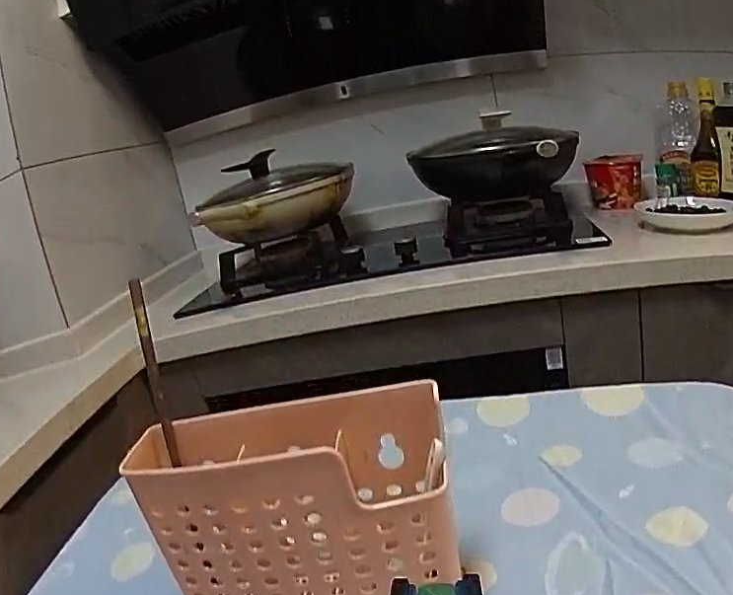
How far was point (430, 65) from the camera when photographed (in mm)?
1294

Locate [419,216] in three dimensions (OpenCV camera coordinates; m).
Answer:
(0.121, -0.193, 1.439)

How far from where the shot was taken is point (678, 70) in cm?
124.8

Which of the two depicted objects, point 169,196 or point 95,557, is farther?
point 169,196

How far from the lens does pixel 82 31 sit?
108.8 cm

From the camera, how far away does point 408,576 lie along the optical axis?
32.3cm

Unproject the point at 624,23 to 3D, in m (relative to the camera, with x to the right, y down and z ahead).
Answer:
(0.563, -0.677, 1.245)

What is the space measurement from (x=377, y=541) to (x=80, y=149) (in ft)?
3.56

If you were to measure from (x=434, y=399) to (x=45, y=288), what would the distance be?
897 millimetres

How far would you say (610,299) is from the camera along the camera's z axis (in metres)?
0.85

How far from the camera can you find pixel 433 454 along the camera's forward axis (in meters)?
0.34

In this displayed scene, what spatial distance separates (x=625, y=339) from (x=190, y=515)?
0.73 m

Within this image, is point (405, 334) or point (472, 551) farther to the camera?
point (405, 334)

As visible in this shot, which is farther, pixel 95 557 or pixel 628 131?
pixel 628 131

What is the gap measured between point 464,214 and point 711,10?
83.6 cm

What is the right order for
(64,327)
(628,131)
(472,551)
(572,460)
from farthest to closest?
(628,131)
(64,327)
(572,460)
(472,551)

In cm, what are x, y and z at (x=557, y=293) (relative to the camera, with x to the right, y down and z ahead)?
(27.2, -1.2, 85.3)

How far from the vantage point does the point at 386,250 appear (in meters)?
1.15

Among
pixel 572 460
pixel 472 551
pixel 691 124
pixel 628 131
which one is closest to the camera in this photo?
pixel 472 551

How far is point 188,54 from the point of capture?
126.5cm

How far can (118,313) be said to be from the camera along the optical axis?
1.15 meters

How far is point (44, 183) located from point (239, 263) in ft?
1.40

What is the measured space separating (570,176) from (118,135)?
39.76 inches
